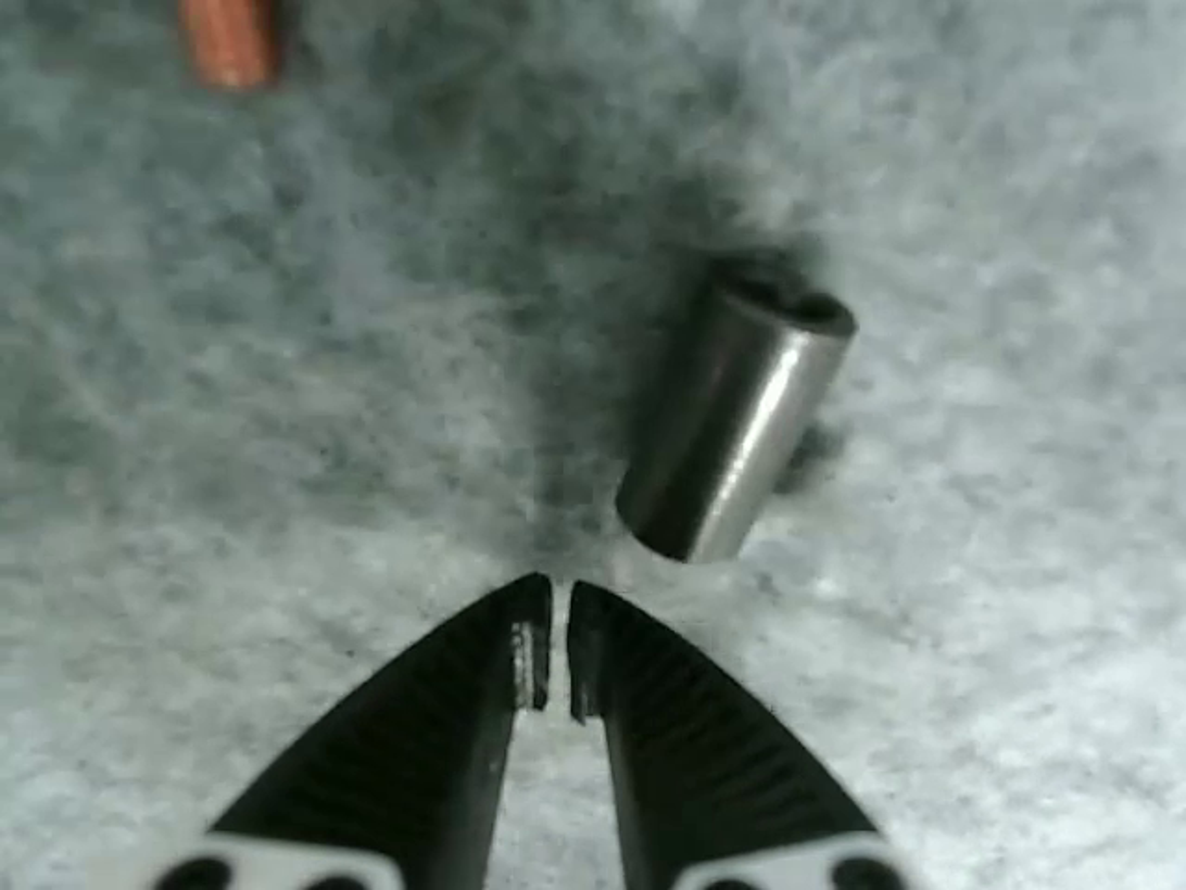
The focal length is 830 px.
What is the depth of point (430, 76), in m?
0.086
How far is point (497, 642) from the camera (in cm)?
10.8
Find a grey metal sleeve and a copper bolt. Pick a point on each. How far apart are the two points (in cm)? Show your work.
Grey metal sleeve: pixel (751, 371), depth ≈ 9.6 cm
Copper bolt: pixel (232, 32), depth ≈ 8.0 cm
Difference in the image plane ≈ 6.1 cm
Depth difference = 9.6 - 8.0 = 1.6 cm
Total distance = √(difference in the image plane² + depth difference²) = √(6.1² + 1.6²) = 6.3 cm
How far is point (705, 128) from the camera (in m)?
0.089
